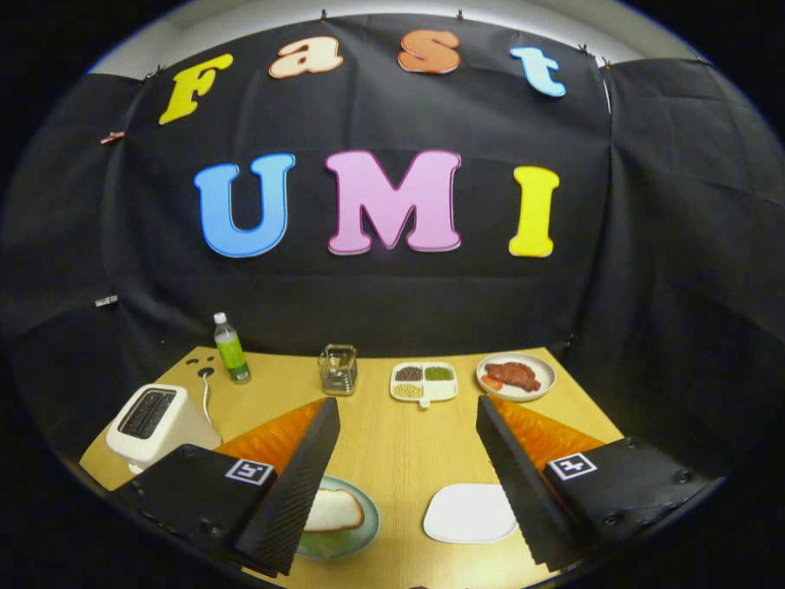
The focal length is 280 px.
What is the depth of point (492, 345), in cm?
89.6
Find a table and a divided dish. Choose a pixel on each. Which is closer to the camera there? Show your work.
Table: pixel (393, 450), depth ≈ 44.9 cm
Divided dish: pixel (424, 383), depth ≈ 64.6 cm
Compare the depths: 44.9 < 64.6
Closer to the camera: table
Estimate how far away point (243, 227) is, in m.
0.717
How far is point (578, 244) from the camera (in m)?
0.834
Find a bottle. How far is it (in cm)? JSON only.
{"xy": [229, 349], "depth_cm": 59.8}
